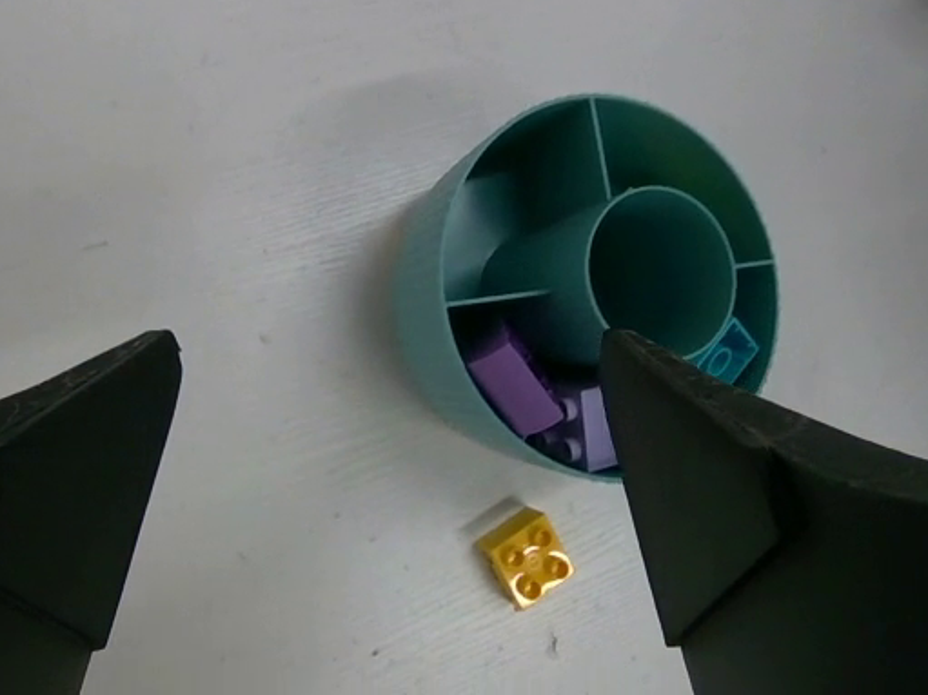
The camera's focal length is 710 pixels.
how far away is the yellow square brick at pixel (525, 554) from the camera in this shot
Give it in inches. Roughly 12.6 in.
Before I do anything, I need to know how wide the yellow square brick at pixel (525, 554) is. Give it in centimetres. Roughly 3.2 cm.
